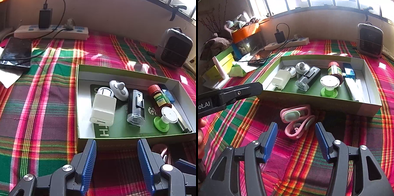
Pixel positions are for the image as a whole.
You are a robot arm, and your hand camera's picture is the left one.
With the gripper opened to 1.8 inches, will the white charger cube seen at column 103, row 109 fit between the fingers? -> Yes
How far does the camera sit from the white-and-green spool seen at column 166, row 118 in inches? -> Around 8 inches
